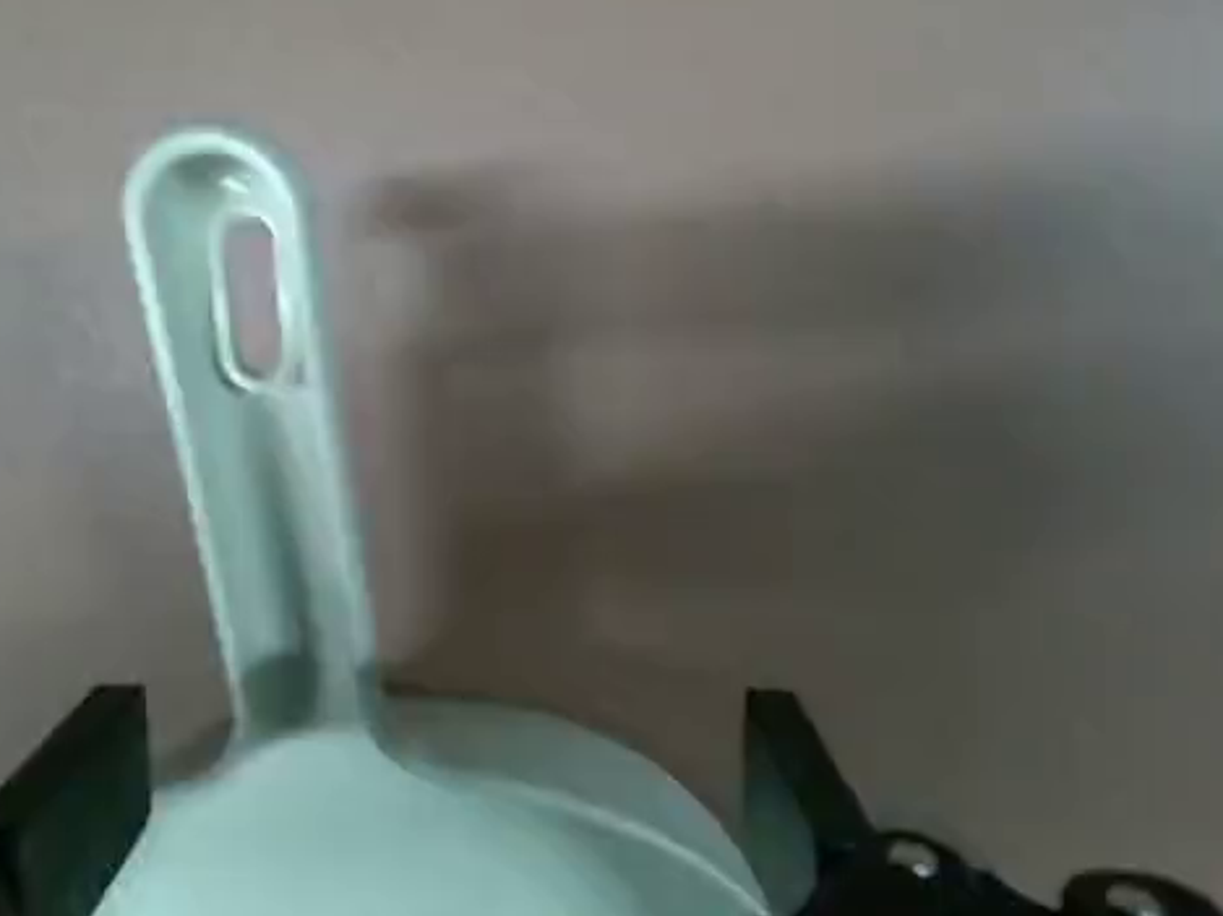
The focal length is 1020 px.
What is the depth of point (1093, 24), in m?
0.248
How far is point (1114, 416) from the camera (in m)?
0.256
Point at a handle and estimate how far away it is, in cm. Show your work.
Position in the image: (259, 452)
Edges: (176, 448), (335, 419)
Span in the image = √((335 - 176)² + (448 - 419)²) = 162 px
Physical span ≈ 3.0 cm
Depth = focal length × physical span / span in the image = 1020 × 3.0 / 162 = 18.9 cm
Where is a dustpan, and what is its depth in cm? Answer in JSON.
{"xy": [371, 839], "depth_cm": 20.7}
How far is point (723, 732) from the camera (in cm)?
26.8
